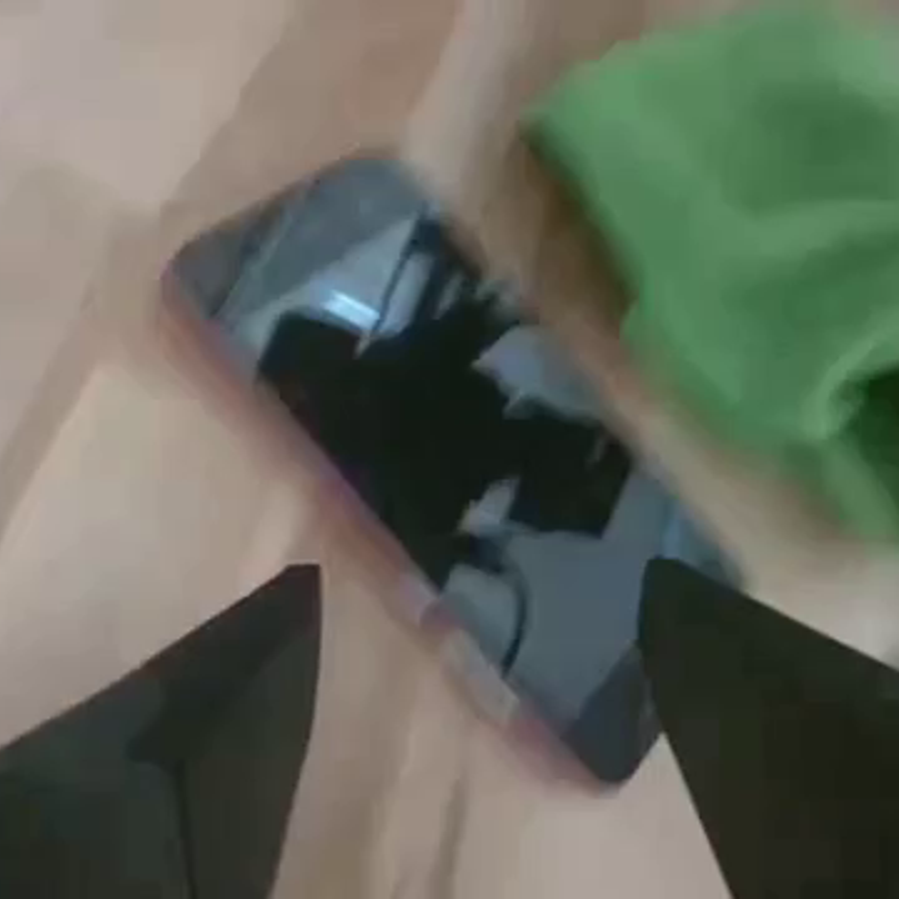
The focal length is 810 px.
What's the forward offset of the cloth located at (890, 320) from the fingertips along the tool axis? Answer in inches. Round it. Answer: About 4 in.
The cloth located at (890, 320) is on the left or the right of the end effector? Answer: For the cloth located at (890, 320), it's right.
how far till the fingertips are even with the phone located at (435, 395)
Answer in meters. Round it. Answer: 0.09 m in the pointing direction.
